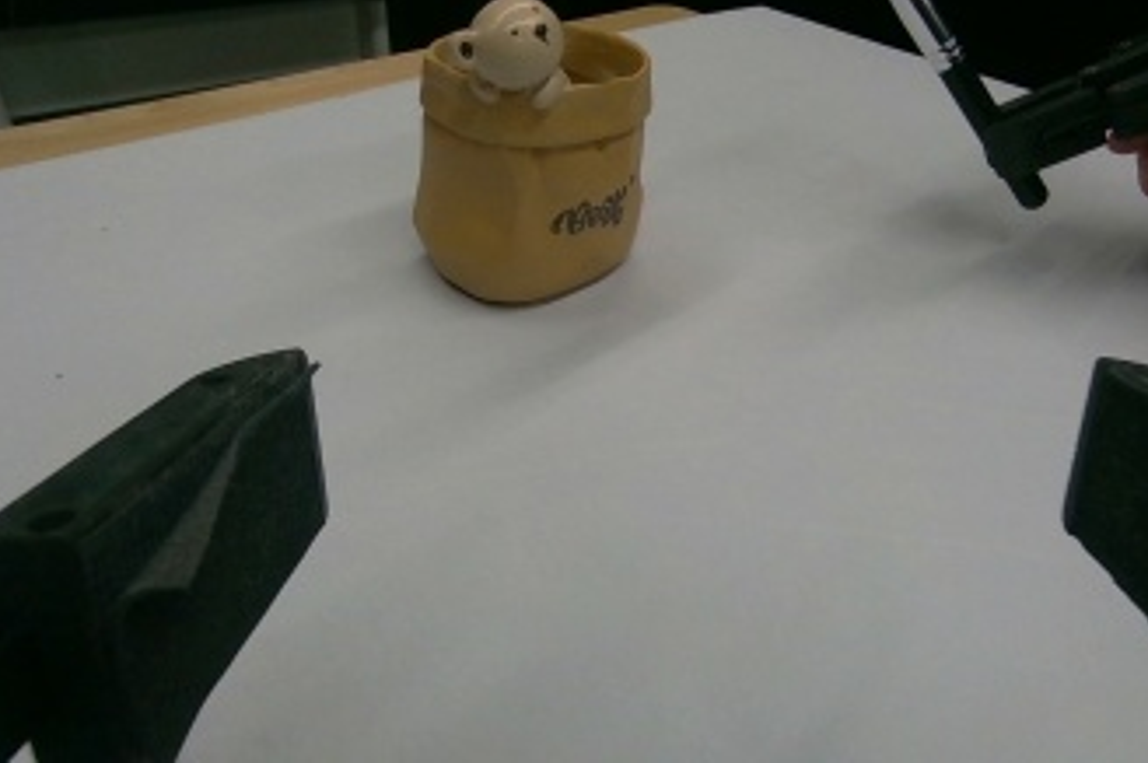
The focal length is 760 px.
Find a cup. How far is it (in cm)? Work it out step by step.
Location: (530, 187)
Endpoints: (524, 301), (540, 0)
Size in the image = sqrt((540 - 524)**2 + (301 - 0)**2) = 301 px
Actual size ~ 9.7 cm
Distance from the camera = focal length * actual size / size in the image = 760 * 9.7 / 301 = 24.5 cm
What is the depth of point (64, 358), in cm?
23.1
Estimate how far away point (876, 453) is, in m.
0.231
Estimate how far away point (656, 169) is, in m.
0.376
